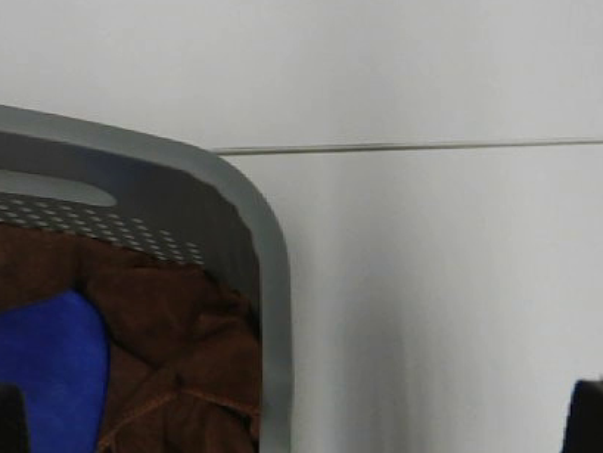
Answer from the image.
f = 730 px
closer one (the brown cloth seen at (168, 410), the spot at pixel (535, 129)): the brown cloth seen at (168, 410)
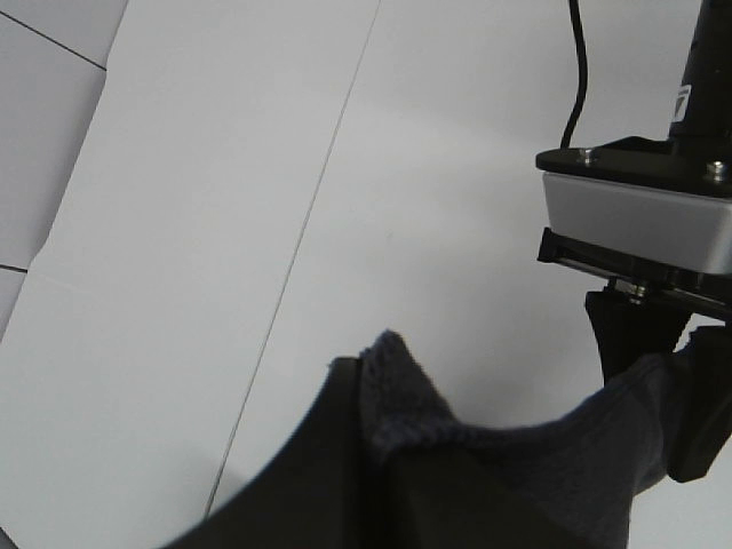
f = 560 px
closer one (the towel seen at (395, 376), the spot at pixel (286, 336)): the towel seen at (395, 376)
